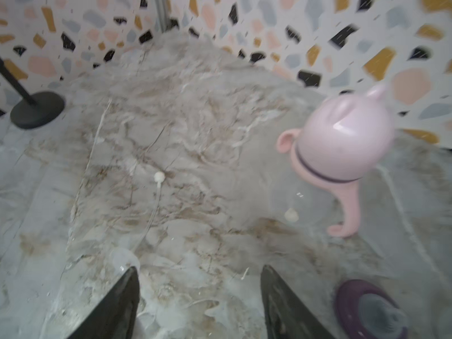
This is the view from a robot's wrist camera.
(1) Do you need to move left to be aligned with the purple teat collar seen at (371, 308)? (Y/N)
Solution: N
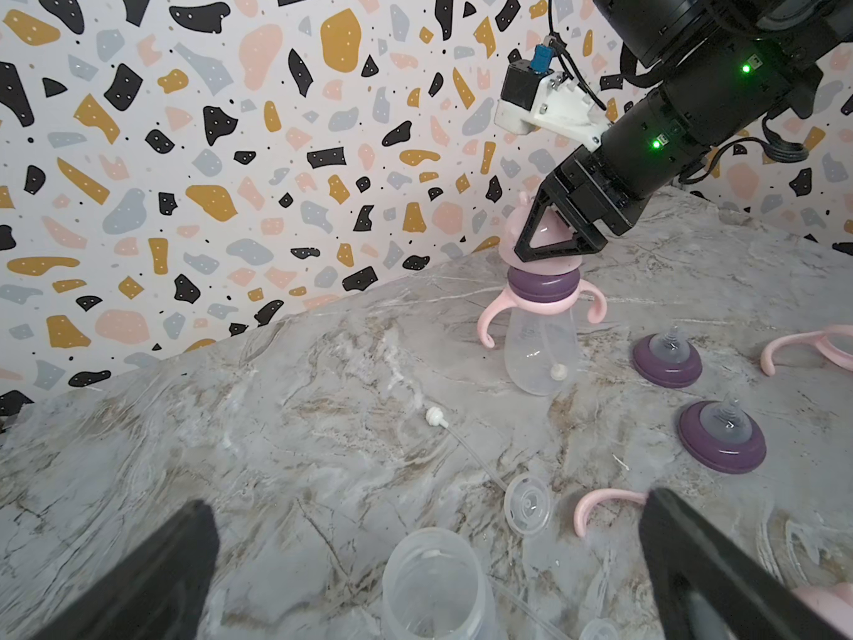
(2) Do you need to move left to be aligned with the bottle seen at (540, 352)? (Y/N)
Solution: N
